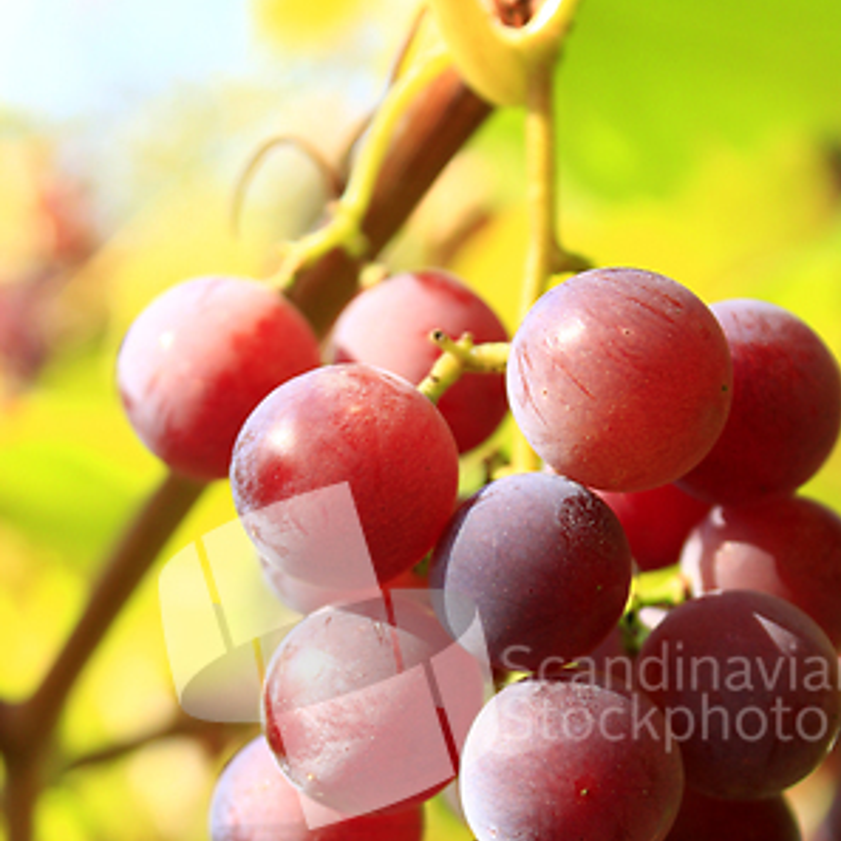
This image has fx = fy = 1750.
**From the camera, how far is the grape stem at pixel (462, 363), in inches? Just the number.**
6.5

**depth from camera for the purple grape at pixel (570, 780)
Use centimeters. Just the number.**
15.2

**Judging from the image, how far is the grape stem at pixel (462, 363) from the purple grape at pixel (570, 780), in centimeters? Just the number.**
4.2

